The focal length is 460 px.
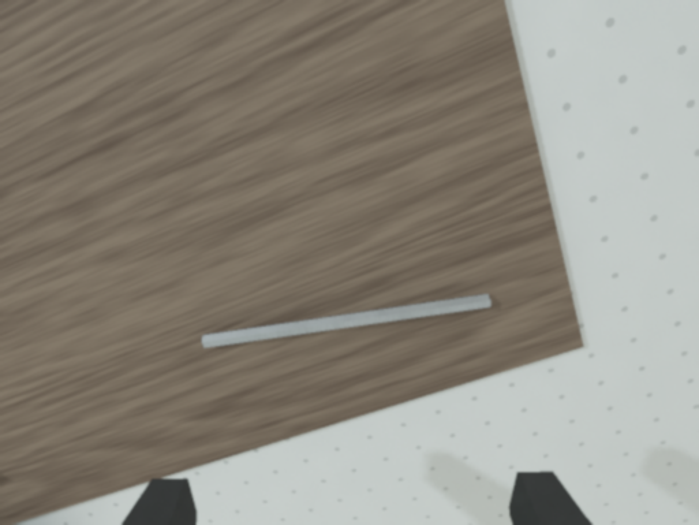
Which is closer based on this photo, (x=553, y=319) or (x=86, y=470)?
(x=553, y=319)

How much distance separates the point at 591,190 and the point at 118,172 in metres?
0.12

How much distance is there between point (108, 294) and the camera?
126 millimetres

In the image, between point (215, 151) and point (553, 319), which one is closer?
point (215, 151)

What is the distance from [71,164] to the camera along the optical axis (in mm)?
109

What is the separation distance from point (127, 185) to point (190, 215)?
1.6 centimetres

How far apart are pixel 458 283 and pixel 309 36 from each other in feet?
0.23

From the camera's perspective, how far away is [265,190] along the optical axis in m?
0.11

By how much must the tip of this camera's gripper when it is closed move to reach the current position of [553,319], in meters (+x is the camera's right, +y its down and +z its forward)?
(0.058, -0.030, 0.039)

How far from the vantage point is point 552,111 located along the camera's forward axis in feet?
0.35

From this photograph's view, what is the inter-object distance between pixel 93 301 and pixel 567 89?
0.13m

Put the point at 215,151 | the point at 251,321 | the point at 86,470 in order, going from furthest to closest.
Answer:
the point at 86,470 → the point at 251,321 → the point at 215,151

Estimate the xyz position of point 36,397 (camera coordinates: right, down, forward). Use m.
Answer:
(-0.099, 0.042, 0.144)

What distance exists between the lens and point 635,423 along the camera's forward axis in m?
0.15

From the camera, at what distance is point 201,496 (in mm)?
172

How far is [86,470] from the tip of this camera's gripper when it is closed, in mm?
119

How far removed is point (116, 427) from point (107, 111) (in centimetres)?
10.3

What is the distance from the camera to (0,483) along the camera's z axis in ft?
0.54

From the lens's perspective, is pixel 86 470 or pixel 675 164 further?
pixel 86 470

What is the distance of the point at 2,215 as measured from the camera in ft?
0.38

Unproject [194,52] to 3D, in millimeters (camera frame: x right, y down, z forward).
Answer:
(-33, -45, 97)

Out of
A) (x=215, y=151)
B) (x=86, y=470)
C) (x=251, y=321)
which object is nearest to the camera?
(x=215, y=151)

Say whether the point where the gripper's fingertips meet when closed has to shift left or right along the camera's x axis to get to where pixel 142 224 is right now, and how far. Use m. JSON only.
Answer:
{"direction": "left", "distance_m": 0.053}

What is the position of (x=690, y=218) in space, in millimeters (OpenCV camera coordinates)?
(88, -12, 119)

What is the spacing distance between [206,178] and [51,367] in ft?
0.27

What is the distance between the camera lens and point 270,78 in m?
0.10

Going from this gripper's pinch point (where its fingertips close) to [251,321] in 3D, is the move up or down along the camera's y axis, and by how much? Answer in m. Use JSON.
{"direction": "up", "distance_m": 0.029}
